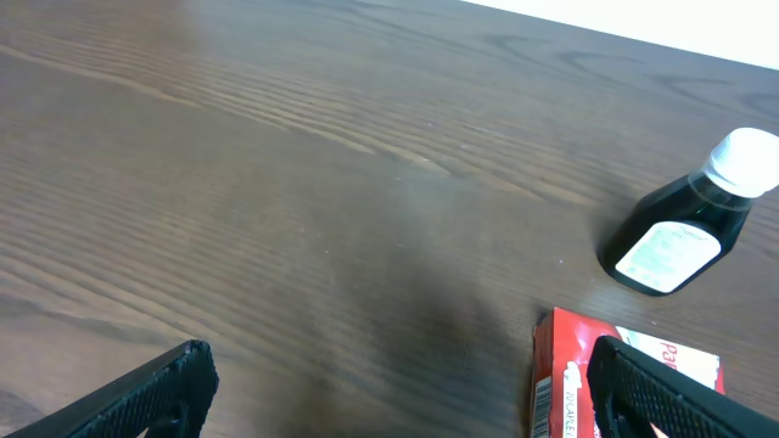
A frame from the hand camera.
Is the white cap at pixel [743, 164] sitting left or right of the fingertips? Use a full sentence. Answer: Aligning the TCP with the white cap at pixel [743, 164] requires a shift to the right.
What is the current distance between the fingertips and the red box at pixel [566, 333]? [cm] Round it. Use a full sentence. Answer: The gap from the gripper tips to the red box at pixel [566, 333] is around 15cm.
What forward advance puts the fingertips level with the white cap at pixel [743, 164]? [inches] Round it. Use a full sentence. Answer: Counting only the direction the gripper points, the white cap at pixel [743, 164] is ahead of the jaw tips by 4in.
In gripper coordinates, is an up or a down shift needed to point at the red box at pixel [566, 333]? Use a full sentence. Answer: In the gripper's frame, pointing straight at the red box at pixel [566, 333] requires the gripper to move down.
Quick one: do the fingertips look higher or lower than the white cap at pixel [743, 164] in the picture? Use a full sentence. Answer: In the picture, the fingertips appear lower than the white cap at pixel [743, 164].
